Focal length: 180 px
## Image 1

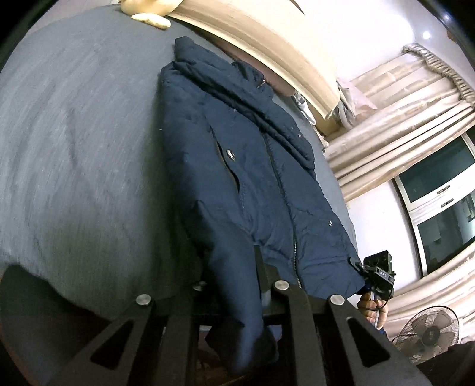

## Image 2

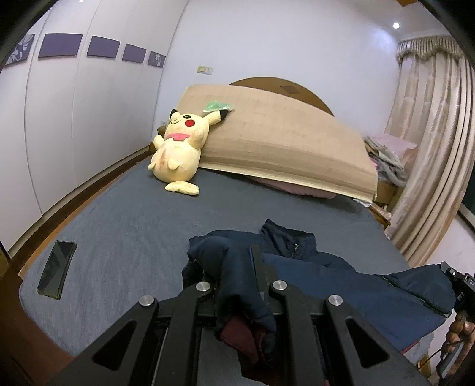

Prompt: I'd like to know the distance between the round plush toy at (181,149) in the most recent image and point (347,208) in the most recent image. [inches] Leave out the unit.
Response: 36.8

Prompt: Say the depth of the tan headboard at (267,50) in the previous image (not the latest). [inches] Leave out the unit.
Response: 22.7

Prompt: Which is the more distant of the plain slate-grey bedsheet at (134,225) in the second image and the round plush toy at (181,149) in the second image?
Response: round plush toy

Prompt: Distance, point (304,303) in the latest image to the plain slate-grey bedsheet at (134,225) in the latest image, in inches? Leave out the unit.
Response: 18.3

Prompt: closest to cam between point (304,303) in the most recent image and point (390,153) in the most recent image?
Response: point (304,303) in the most recent image

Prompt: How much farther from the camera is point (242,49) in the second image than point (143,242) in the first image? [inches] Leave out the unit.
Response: 48.2

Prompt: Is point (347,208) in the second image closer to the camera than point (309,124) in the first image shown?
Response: yes

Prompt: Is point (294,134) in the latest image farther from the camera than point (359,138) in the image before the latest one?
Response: no

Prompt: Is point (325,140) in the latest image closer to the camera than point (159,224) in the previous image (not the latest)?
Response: no

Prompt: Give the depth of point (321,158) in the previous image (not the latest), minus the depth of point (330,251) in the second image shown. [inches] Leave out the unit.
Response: 11.3

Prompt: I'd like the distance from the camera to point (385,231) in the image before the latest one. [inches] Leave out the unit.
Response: 42.7

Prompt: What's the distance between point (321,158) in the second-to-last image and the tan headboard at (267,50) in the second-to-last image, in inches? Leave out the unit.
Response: 23.1

